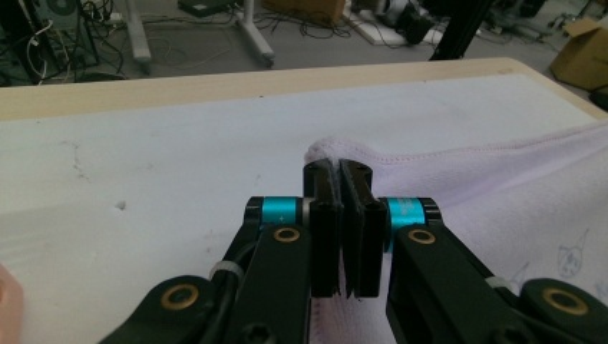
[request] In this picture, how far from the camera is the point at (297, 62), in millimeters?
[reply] 1677
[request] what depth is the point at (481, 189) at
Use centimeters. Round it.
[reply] 17
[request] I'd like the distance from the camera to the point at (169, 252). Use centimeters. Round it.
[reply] 16
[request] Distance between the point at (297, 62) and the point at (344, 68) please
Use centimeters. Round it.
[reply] 137
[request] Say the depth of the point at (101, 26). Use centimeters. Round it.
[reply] 155
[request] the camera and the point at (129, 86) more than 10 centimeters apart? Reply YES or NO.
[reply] YES
